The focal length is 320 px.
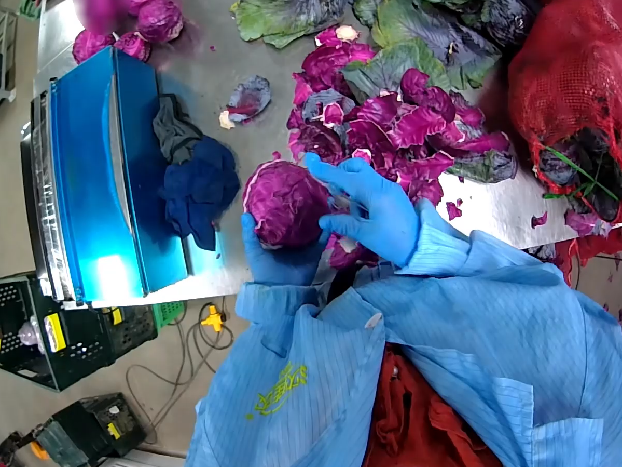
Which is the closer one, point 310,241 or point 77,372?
point 310,241

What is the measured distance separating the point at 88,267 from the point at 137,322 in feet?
2.286

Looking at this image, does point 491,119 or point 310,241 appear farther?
point 491,119

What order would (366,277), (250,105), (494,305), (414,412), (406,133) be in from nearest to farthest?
1. (414,412)
2. (494,305)
3. (366,277)
4. (406,133)
5. (250,105)

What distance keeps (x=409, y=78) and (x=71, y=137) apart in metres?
0.625

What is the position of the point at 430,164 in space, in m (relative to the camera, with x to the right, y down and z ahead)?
(0.207, -0.116, 0.508)

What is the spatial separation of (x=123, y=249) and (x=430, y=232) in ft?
1.506

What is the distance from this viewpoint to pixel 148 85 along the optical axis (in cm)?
56.2

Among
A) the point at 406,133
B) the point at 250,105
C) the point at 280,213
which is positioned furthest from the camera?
the point at 250,105

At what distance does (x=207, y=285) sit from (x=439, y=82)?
60.1 centimetres

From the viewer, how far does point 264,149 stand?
0.591 meters

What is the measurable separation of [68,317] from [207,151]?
2.351 feet

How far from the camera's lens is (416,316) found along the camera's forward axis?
25.2 cm

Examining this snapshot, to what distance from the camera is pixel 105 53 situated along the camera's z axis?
435 millimetres

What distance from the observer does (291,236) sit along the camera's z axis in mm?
391

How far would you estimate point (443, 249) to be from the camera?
32.3cm

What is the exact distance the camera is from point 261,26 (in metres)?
0.549

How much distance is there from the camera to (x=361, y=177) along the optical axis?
327 millimetres

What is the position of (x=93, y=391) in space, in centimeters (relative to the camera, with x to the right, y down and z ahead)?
(-140.3, 106.3, 156.2)

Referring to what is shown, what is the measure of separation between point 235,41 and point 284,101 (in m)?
0.179

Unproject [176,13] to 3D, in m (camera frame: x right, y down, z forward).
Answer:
(-0.241, -0.462, 0.499)

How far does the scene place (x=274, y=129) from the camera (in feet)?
1.919

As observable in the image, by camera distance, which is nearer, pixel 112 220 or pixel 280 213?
pixel 280 213
